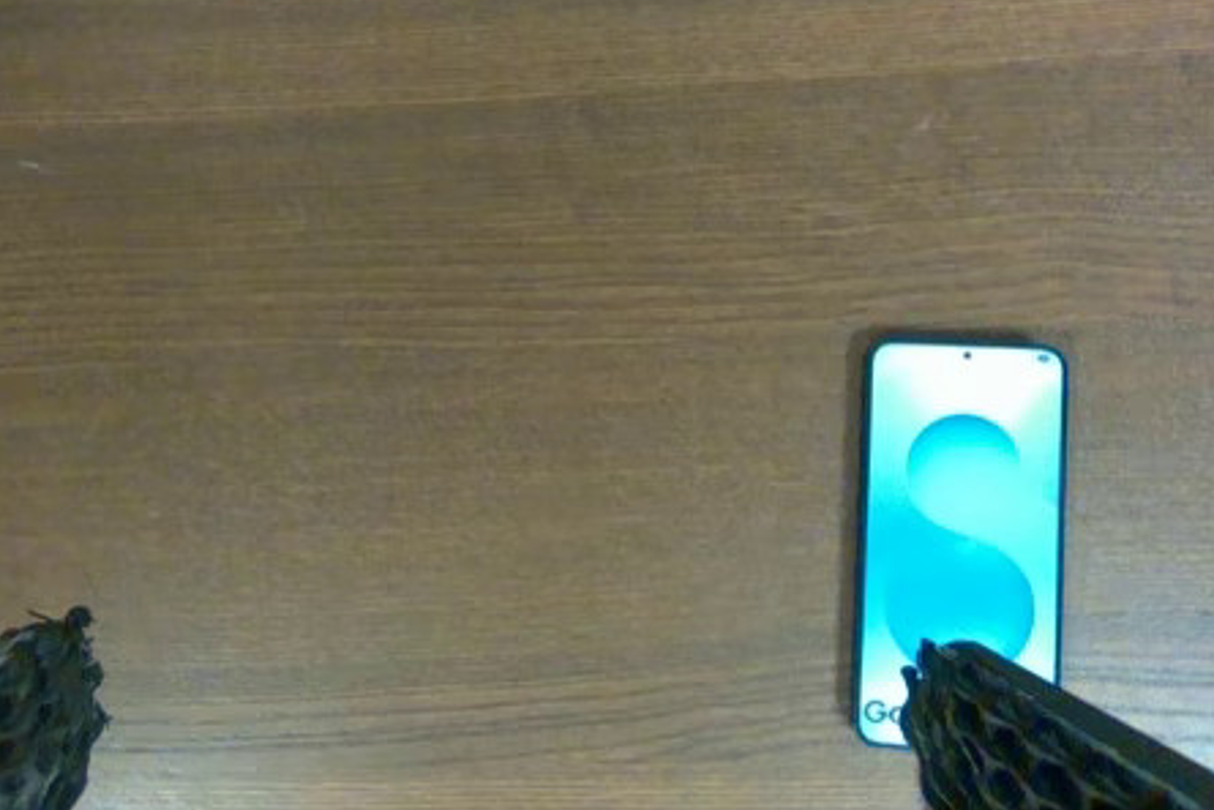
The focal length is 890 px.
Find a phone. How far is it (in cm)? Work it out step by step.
Pixel: (964, 396)
Endpoints: (860, 541), (1062, 547)
Size in pixels = √((1062 - 860)² + (547 - 541)²) = 202 px
True size ≈ 7.6 cm
Depth = focal length × true size / size in pixels = 890 × 7.6 / 202 = 33.5 cm
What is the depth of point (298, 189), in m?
0.379
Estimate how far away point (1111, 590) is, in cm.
34.5
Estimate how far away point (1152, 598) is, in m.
0.344
